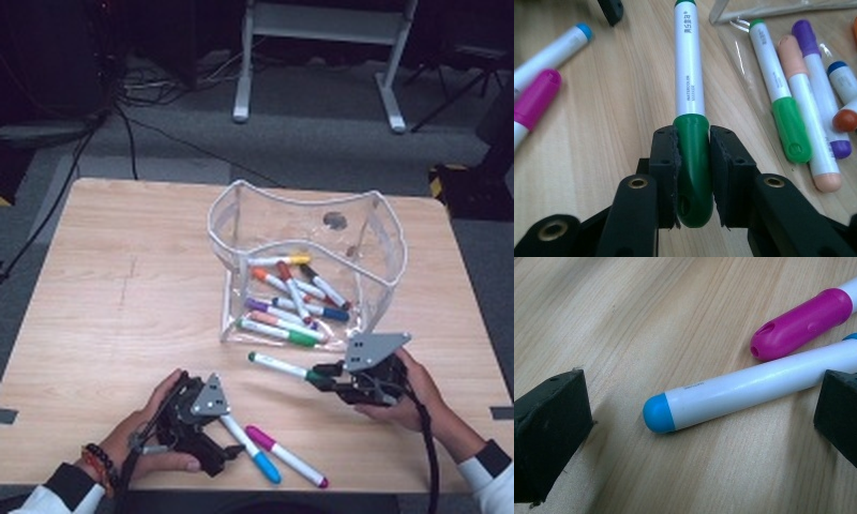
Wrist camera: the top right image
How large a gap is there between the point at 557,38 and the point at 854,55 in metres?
0.27

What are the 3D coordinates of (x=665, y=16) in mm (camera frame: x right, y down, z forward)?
(-19, -108, 224)

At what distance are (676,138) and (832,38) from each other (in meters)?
0.22

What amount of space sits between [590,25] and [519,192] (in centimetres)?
15.1

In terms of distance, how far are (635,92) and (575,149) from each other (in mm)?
60

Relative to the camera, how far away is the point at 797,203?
2.44 inches

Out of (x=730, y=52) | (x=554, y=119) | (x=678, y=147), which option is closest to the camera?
(x=678, y=147)

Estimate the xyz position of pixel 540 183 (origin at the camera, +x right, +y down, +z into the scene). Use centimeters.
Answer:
(-8.7, 3.3, 13.4)

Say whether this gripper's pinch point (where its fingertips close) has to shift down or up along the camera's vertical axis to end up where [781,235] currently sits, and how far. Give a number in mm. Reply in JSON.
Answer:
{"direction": "down", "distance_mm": 18}

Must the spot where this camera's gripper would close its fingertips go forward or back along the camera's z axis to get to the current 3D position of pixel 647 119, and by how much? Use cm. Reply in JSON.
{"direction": "forward", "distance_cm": 5.4}

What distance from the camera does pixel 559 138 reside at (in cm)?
15.0

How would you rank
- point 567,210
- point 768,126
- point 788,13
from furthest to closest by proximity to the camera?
point 788,13, point 768,126, point 567,210

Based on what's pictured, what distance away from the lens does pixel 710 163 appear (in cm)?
10.0

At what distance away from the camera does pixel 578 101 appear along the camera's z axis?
0.17m

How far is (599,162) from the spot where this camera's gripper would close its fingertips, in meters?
0.07

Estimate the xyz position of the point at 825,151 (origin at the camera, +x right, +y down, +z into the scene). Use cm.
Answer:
(9.1, 1.5, 15.6)

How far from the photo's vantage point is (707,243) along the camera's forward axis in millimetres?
133

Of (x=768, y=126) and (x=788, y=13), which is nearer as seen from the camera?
(x=768, y=126)

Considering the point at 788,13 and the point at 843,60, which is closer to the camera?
the point at 843,60

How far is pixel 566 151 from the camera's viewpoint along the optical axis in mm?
146

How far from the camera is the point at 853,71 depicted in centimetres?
21.8

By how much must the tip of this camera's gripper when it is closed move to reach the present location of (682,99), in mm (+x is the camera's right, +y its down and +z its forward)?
(-4, -21, 8)

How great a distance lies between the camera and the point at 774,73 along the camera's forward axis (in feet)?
0.60

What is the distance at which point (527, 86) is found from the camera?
155mm

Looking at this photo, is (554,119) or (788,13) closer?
(554,119)

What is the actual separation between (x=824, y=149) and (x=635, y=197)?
0.460 ft
